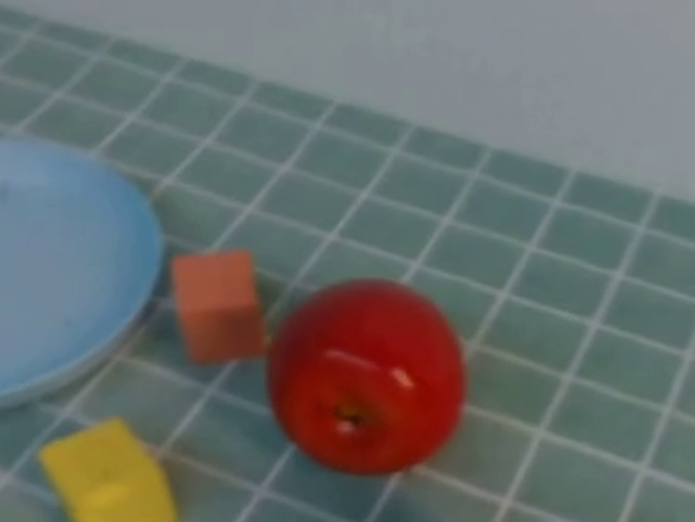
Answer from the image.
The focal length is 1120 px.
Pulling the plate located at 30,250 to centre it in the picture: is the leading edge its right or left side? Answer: Right
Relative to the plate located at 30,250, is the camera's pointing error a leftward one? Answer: No
